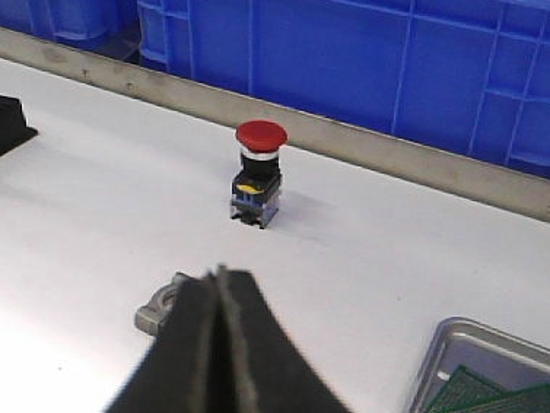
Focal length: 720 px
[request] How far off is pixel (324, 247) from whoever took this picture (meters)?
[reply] 0.554 meters
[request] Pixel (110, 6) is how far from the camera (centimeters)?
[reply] 73.9 centimeters
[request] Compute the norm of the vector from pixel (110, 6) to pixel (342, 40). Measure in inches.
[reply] 11.1 inches
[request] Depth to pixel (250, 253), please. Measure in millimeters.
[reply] 539 millimeters
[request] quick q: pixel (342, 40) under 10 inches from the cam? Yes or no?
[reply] no
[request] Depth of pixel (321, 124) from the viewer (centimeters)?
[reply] 64.8 centimeters
